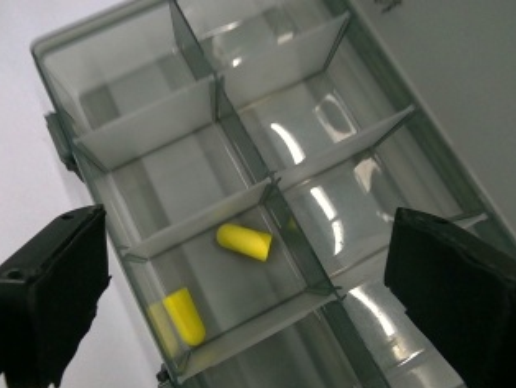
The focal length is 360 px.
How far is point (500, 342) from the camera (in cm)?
6.2
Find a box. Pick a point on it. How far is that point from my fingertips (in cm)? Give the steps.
Where the fingertips would meet: pixel (239, 218), depth ≈ 11.2 cm
Box: pixel (143, 124), depth ≈ 15.1 cm
Forward = object depth - fingertip depth = 15.1 - 11.2 = 3.9 cm
Right of the fingertips ≈ -3.7 cm
Down from the fingertips ≈ -3.7 cm
Distance = sqrt(forward^2 + right^2 + down^2) = sqrt(3.9^2 + (-3.7)^2 + (-3.7)^2) = 6.5 cm
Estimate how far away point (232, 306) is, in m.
0.17
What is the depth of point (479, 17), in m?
0.19
